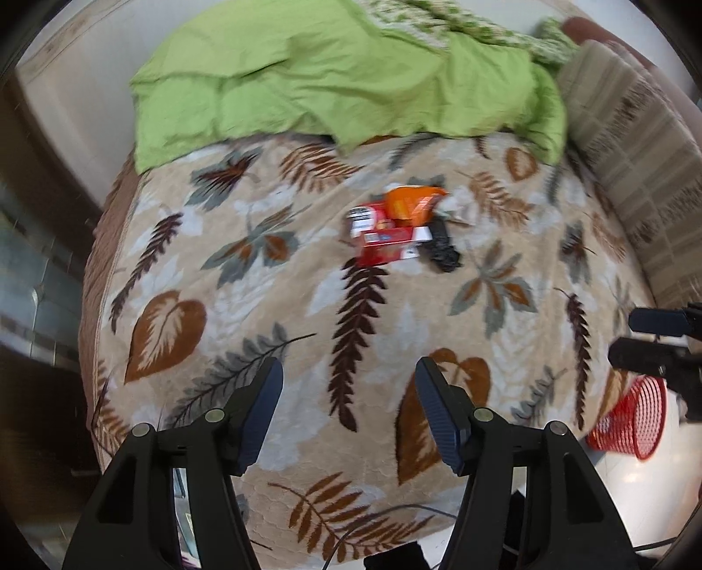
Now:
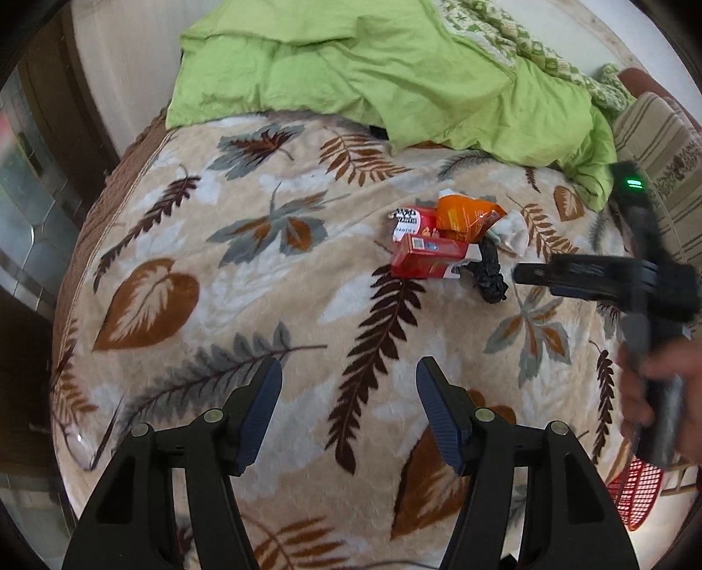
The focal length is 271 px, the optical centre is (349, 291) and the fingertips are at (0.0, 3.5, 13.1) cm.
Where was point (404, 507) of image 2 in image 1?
[404, 454]
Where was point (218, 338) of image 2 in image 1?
[230, 345]
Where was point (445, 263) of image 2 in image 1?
[400, 247]
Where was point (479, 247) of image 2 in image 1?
[428, 227]
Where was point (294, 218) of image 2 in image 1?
[269, 234]
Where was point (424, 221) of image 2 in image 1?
[378, 214]
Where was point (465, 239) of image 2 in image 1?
[413, 224]
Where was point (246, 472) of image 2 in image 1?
[267, 452]
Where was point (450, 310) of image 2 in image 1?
[413, 285]
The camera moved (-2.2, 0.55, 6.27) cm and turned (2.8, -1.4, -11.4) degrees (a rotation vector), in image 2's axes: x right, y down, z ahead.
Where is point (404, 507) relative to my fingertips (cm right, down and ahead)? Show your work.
Same point in image 1: (404, 454)
Lens distortion: too large to triangulate
Depth by eye ≈ 18.6 cm
Right of the camera ≈ 5.1 cm
Down from the camera ≈ 19.9 cm
Offset = (right, down, depth) - fingertips = (5.1, 19.9, 18.6) - (0.0, 3.5, 13.1) = (5.1, 16.4, 5.5) cm
Between the fingers? no
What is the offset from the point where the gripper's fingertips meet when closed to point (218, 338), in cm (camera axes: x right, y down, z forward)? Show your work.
Same point in image 1: (230, 345)
Lens distortion: small
Without the rotation = (230, 345) rotated by (-2.8, 1.4, 11.4) degrees = (227, 334)
Disparity in x = 227 - 218 = 9 px, too small to triangulate
Depth by eye ≈ 24.2 cm
Right of the camera ≈ -13.0 cm
Down from the camera ≈ 4.6 cm
Offset = (right, down, depth) - fingertips = (-13.0, 4.6, 24.2) - (0.0, 3.5, 13.1) = (-13.0, 1.1, 11.1) cm
Between the fingers? no
